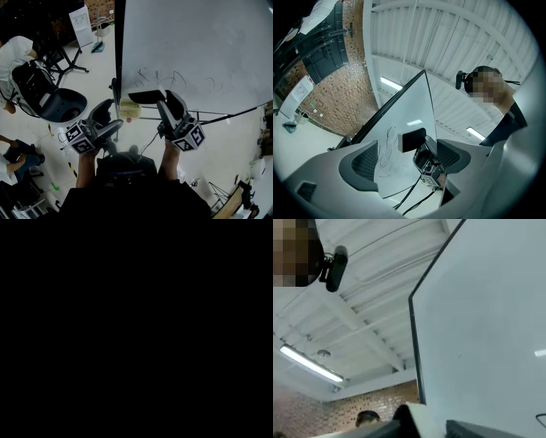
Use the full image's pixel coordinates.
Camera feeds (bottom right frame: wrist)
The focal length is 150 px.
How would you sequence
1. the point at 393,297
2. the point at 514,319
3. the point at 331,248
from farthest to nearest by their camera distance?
the point at 393,297
the point at 331,248
the point at 514,319

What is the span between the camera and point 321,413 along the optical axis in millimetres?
3026

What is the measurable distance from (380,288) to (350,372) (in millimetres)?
2228

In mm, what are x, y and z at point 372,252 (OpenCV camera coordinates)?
(-404, -812, 1509)

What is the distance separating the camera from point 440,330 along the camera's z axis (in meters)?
0.284

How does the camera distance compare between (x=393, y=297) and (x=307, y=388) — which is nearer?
(x=393, y=297)

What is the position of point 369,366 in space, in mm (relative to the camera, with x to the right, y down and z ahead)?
(-872, 808, 3057)

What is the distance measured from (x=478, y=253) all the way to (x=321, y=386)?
3.977 metres

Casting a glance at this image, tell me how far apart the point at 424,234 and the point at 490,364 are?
5.239ft

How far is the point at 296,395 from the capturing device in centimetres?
343.2

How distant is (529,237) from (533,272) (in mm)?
65

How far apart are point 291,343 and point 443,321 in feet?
10.036

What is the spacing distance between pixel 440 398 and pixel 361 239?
5.452 feet

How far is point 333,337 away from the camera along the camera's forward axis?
7.677 feet

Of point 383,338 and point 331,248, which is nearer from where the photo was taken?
point 331,248

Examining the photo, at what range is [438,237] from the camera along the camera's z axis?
142.1 centimetres

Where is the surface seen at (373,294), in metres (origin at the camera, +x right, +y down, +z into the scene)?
(-0.464, -0.441, 1.873)

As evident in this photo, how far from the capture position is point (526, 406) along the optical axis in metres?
0.107

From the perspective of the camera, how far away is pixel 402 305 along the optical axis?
201.2 centimetres

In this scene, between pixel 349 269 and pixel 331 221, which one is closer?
pixel 331 221

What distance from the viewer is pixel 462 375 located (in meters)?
0.198

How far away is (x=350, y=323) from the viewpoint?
194.5cm

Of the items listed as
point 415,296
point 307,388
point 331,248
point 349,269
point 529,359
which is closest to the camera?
point 529,359
